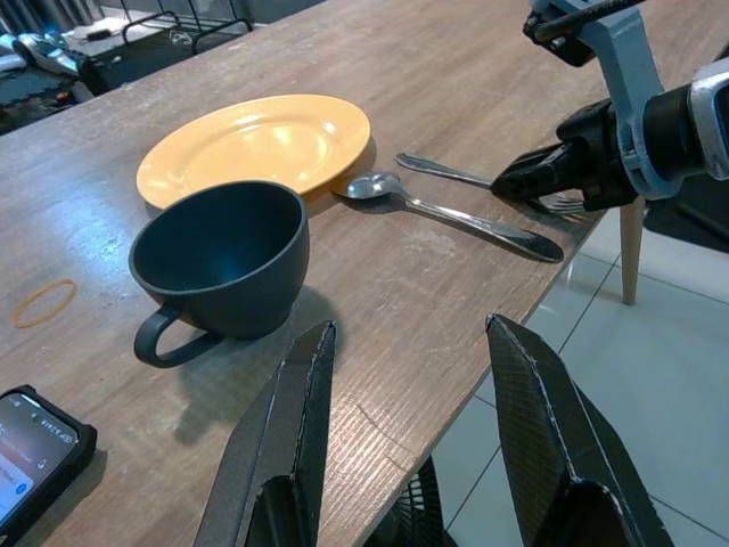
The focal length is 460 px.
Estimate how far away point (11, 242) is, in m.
0.379
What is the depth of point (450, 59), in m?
0.542
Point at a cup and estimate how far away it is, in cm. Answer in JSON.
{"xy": [222, 256], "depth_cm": 28.4}
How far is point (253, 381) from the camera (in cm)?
24.8
